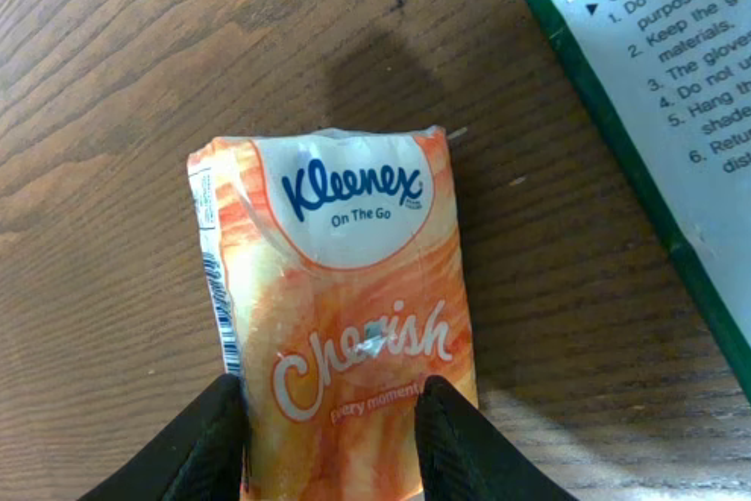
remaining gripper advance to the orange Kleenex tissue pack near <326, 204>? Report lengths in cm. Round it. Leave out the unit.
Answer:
1
